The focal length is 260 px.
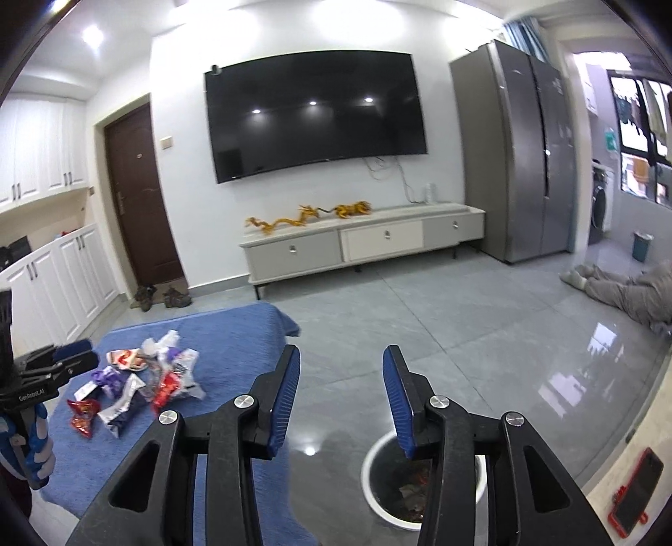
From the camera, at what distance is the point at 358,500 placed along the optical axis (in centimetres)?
53.1

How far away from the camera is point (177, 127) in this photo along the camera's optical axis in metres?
1.357

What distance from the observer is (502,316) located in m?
1.175

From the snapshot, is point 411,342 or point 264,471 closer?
point 264,471

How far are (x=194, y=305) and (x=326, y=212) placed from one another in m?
1.230

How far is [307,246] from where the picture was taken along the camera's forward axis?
164.5 centimetres

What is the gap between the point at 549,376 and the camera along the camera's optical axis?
752mm

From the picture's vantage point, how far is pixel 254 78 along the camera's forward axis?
127.6 cm

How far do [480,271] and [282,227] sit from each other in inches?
56.19

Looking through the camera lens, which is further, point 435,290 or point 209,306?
point 209,306

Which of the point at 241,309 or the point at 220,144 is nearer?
the point at 241,309

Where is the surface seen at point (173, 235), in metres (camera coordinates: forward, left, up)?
(1.695, 1.303, 0.396)

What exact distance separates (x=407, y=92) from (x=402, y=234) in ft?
3.716

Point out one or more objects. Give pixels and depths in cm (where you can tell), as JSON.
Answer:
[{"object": "wrappers", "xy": [137, 387], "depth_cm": 33.6}, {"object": "bin", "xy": [378, 500]}, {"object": "blue cloth", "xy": [235, 335], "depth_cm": 52.8}]

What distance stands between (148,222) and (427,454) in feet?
9.789

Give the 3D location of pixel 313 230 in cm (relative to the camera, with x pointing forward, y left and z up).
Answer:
(161.2, 16.9, 35.2)

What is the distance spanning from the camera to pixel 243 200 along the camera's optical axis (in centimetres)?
169.9

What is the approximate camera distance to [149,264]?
2.282 metres
